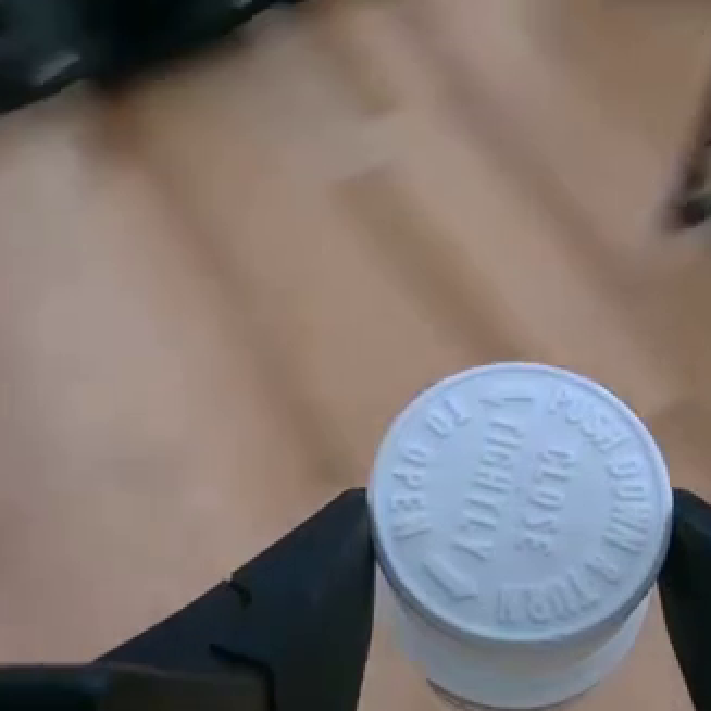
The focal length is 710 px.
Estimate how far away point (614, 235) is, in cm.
32.7
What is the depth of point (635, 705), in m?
0.241
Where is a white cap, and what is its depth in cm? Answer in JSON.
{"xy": [520, 496], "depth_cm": 9.8}
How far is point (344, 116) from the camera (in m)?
0.361
